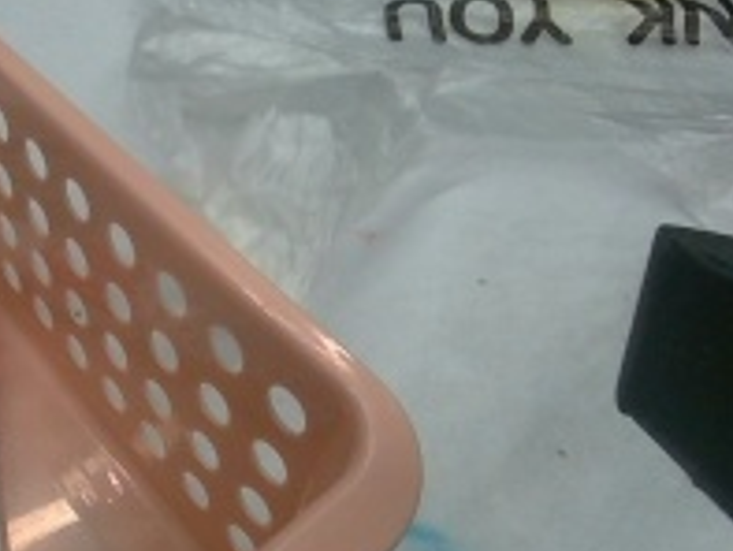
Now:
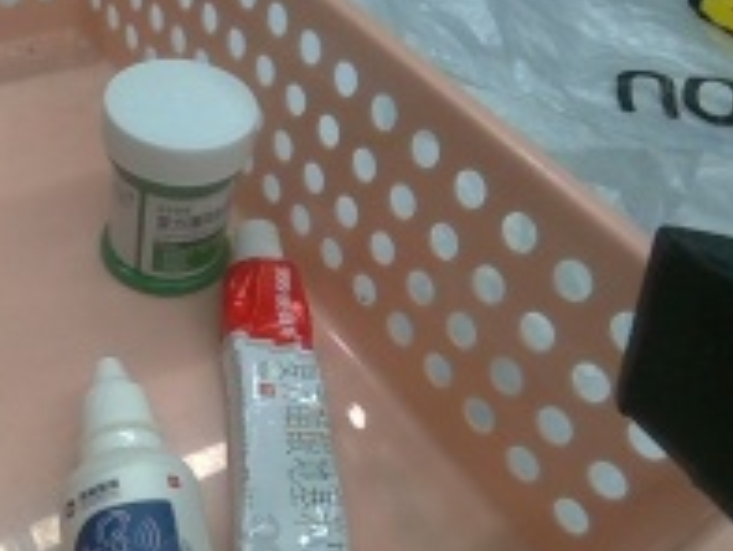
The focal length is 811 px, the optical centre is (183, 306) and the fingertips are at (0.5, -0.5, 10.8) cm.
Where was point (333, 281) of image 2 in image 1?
[20, 303]
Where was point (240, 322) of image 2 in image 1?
out of view
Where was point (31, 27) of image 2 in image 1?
out of view
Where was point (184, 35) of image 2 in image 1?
out of view
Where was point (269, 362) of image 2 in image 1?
out of view
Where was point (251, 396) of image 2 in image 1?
out of view
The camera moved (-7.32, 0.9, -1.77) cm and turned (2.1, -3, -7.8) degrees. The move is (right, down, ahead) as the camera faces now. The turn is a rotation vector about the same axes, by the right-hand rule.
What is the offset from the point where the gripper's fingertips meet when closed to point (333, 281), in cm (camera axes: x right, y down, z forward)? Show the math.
Match in image 1: (20, 303)
Lens distortion: small
With the camera's turn undone = (20, 303) rotated by (-2.1, 3, 7.8) degrees = (64, 314)
Parallax in x = 64 - 333 = -269 px
Pixels from centre = 64 - 183 = -119 px
Depth = (focal length * move right - pixels from centre * move ahead) / parallax = (811 * (-7.32) - (-119) * (-1.77)) / (-269) = (-5936.52 - 210.63) / (-269) = -6147.15 / (-269) = 22.9 cm
Right of the camera = (x - centre x) * depth / focal length = (333 - 183) * 22.9 / 811 = 4.2 cm
Down from the camera = (y - centre y) * depth / focal length = (281 - 306) * 22.9 / 811 = -0.7 cm
Offset = (right, down, depth) - fingertips = (4.2, -0.7, 22.9) - (0.5, -0.5, 10.8) = (3.7, -0.2, 12.1) cm
Between the fingers? no
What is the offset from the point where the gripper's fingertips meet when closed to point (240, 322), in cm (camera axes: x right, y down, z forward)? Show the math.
Match in image 1: out of view, so can't triangulate
Estimated depth: about 21.3 cm
Right of the camera = (x - centre x) * depth / focal length = (240 - 183) * 21.3 / 811 = 1.5 cm
Down from the camera = (y - centre y) * depth / focal length = (322 - 306) * 21.3 / 811 = 0.4 cm
Offset = (right, down, depth) - fingertips = (1.5, 0.4, 21.3) - (0.5, -0.5, 10.8) = (1.0, 0.9, 10.5) cm
Between the fingers? no
